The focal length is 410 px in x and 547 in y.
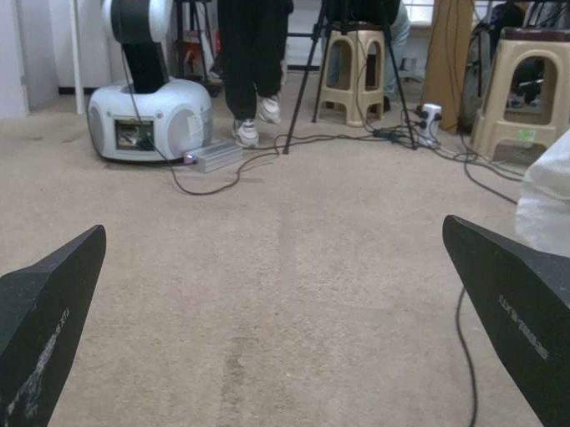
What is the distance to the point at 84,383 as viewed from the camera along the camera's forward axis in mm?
698

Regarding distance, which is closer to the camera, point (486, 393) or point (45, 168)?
point (486, 393)

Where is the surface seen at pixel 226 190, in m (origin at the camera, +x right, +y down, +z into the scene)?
(-0.218, -0.065, 1.493)

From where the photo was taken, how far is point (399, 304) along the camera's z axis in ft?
3.25

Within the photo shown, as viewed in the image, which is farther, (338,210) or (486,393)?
(338,210)

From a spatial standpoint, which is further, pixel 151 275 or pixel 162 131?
pixel 162 131

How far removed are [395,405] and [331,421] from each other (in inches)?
4.91

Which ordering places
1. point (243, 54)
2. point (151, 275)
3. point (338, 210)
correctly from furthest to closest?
point (243, 54) > point (338, 210) > point (151, 275)

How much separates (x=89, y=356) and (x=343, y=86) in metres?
1.94

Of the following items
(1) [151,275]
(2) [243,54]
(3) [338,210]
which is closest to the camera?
(1) [151,275]

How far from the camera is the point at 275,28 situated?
180.7 cm

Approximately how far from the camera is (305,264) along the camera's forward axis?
1.10 m

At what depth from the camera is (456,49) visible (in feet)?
7.60

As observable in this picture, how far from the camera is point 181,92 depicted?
1692 millimetres

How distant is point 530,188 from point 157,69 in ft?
4.51

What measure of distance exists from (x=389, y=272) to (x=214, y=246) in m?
0.48

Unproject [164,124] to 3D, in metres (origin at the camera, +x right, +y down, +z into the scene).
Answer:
(-0.491, -0.270, 1.606)

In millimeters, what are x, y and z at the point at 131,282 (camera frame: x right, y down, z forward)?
(-382, 129, 970)

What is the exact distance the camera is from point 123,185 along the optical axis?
1.46 meters

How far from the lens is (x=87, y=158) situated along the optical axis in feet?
5.58

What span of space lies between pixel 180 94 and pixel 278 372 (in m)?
1.17

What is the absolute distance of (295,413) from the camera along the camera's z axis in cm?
69.8

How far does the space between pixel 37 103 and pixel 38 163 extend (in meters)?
1.04
